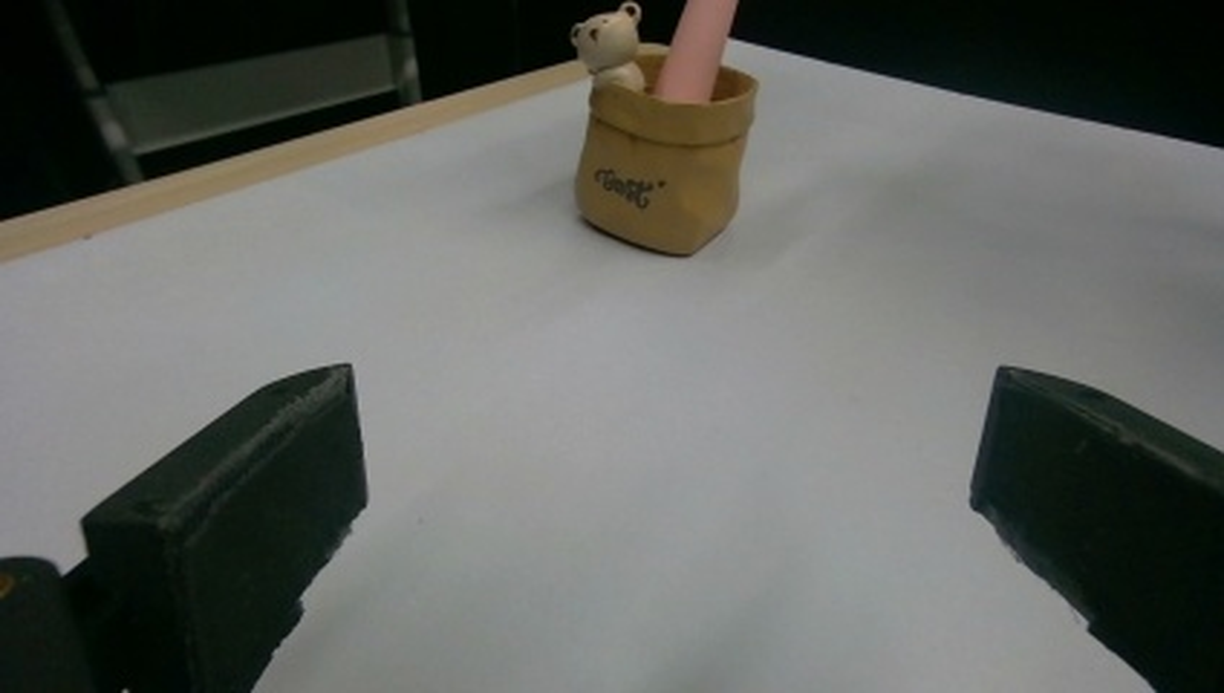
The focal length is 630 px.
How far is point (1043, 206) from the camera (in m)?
0.39
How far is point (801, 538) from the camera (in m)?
0.19
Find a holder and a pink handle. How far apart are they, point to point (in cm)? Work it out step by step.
Holder: at (656, 180), depth ≈ 29.0 cm
Pink handle: at (700, 41), depth ≈ 28.4 cm
Offset in the image plane ≈ 6.5 cm
Depth offset = 29.0 - 28.4 = 0.6 cm
Straight-line distance = √(offset in the image plane² + depth offset²) = √(6.5² + 0.6²) = 6.5 cm
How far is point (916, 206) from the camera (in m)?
0.38
